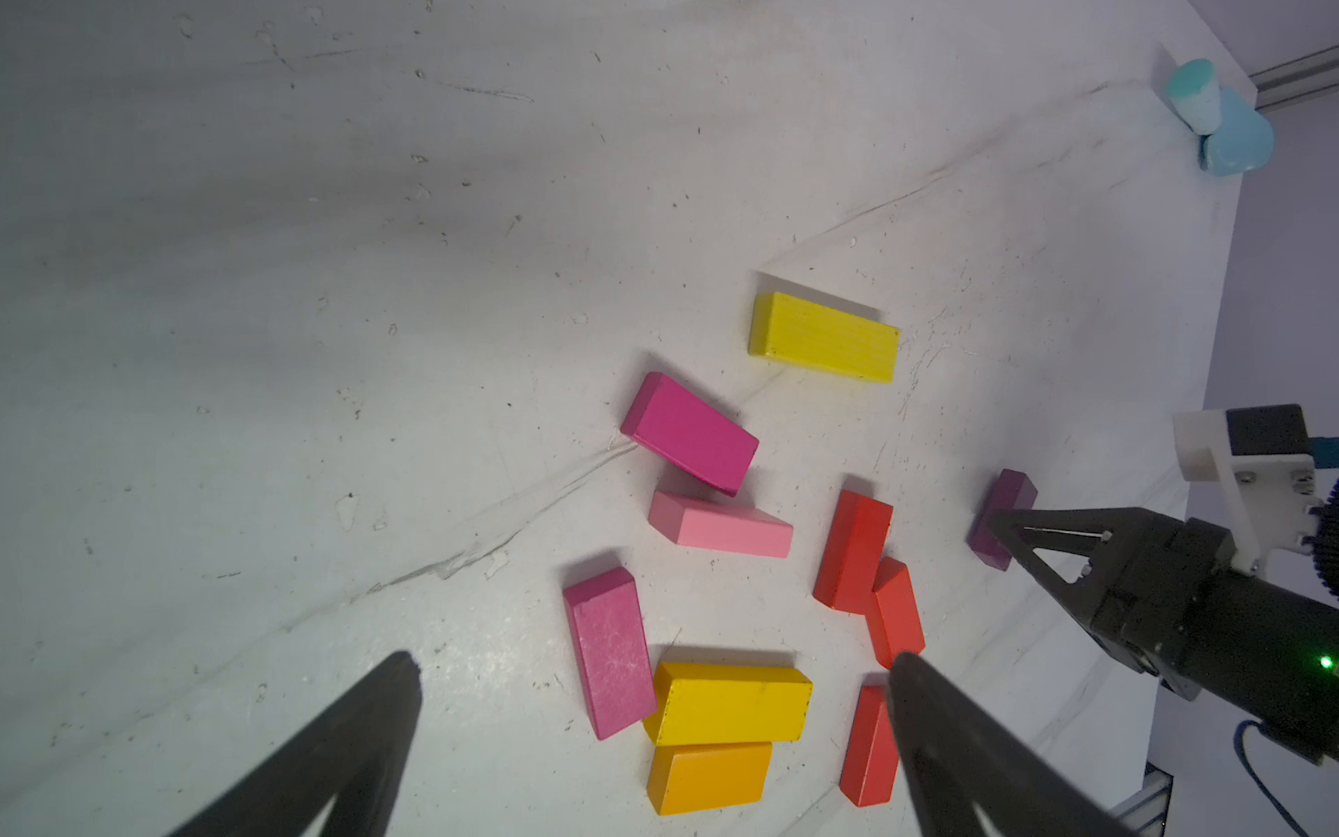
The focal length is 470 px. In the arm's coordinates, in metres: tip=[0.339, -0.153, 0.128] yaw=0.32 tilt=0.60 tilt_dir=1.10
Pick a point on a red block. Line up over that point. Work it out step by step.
Red block: at (862, 518)
Where the gripper would land: (540, 529)
Error right in the image ≈ 0.173 m
Error up in the image ≈ -0.014 m, ignoring height (the point only appears above the landing spot because of the viewpoint)
Image right, in the arm's axes = (cos(yaw), sin(yaw)) = (cos(0.32), sin(0.32)) = (0.949, 0.315)
Image up, in the arm's axes = (-sin(yaw), cos(yaw)) = (-0.315, 0.949)
Move = error right · image right + error up · image up = 0.173 · (0.949, 0.315) + (-0.014) · (-0.315, 0.949) = (0.169, 0.041) m
Goal = tip + move = (0.339, -0.153) + (0.169, 0.041) = (0.508, -0.112) m
Distance to move = √(0.169² + 0.041²) = 0.174 m
Lined up to begin with (within 0.02 m)? 0.174 ≥ 0.02, so no
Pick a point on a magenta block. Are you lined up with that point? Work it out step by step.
Magenta block: at (602, 605)
Where the gripper would land: (540, 529)
Error right in the image ≈ 0.022 m
Error up in the image ≈ -0.029 m
Image right, in the arm's axes = (cos(yaw), sin(yaw)) = (cos(0.32), sin(0.32)) = (0.949, 0.315)
Image up, in the arm's axes = (-sin(yaw), cos(yaw)) = (-0.315, 0.949)
Move = error right · image right + error up · image up = 0.022 · (0.949, 0.315) + (-0.029) · (-0.315, 0.949) = (0.030, -0.021) m
Goal = tip + move = (0.339, -0.153) + (0.030, -0.021) = (0.369, -0.174) m
Distance to move = √(0.030² + (-0.021)²) = 0.037 m
Lined up (within 0.02 m)? 0.037 ≥ 0.02, so no
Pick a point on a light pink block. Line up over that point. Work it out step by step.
Light pink block: at (699, 524)
Where the gripper would land: (540, 529)
Error right in the image ≈ 0.058 m
Error up in the image ≈ 0.002 m
Image right, in the arm's axes = (cos(yaw), sin(yaw)) = (cos(0.32), sin(0.32)) = (0.949, 0.315)
Image up, in the arm's axes = (-sin(yaw), cos(yaw)) = (-0.315, 0.949)
Move = error right · image right + error up · image up = 0.058 · (0.949, 0.315) + 0.002 · (-0.315, 0.949) = (0.054, 0.020) m
Goal = tip + move = (0.339, -0.153) + (0.054, 0.020) = (0.393, -0.133) m
Distance to move = √(0.054² + 0.020²) = 0.058 m
Lined up to begin with (within 0.02 m)? 0.058 ≥ 0.02, so no
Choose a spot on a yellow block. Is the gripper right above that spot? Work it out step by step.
Yellow block: at (811, 335)
Where the gripper would land: (540, 529)
Error right in the image ≈ 0.129 m
Error up in the image ≈ 0.077 m
Image right, in the arm's axes = (cos(yaw), sin(yaw)) = (cos(0.32), sin(0.32)) = (0.949, 0.315)
Image up, in the arm's axes = (-sin(yaw), cos(yaw)) = (-0.315, 0.949)
Move = error right · image right + error up · image up = 0.129 · (0.949, 0.315) + 0.077 · (-0.315, 0.949) = (0.098, 0.114) m
Goal = tip + move = (0.339, -0.153) + (0.098, 0.114) = (0.437, -0.039) m
Distance to move = √(0.098² + 0.114²) = 0.150 m
Lined up (within 0.02 m)? 0.150 ≥ 0.02, so no
